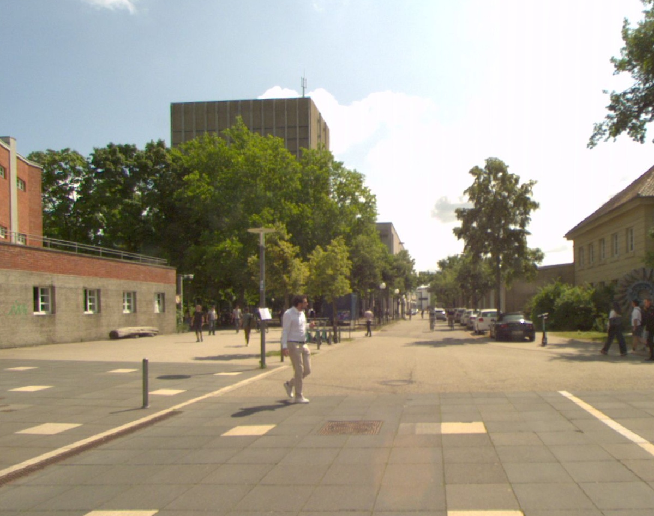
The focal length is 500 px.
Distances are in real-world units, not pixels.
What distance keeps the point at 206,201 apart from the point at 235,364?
31306mm

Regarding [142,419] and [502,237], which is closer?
[142,419]

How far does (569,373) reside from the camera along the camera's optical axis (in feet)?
37.1

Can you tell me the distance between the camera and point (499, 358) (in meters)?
15.4

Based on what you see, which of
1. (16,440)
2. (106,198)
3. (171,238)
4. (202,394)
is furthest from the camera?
(171,238)

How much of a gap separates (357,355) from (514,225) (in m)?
12.7

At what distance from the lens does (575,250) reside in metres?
40.9

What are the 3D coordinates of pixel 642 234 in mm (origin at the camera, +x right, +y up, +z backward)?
(18688, 1467, -27100)

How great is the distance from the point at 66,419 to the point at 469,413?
641 centimetres

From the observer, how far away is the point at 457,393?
9259 mm

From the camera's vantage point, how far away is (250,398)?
32.6ft

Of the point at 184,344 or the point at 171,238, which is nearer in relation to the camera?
the point at 184,344

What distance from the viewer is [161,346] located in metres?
22.5

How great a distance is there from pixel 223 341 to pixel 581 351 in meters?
17.1

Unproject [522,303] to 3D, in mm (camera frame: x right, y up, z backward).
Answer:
(17350, -3956, -41302)

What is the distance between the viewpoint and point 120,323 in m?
27.4

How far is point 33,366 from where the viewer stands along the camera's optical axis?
15.3m

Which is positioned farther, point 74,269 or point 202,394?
point 74,269

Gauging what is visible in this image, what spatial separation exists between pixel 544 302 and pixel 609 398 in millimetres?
22679

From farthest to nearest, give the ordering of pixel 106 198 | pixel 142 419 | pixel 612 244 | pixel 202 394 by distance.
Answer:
1. pixel 106 198
2. pixel 612 244
3. pixel 202 394
4. pixel 142 419

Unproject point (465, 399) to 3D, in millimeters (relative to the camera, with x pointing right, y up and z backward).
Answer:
(2563, -2573, -8533)

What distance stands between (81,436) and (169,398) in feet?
8.86

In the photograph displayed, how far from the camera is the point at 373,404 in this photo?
8.59 metres
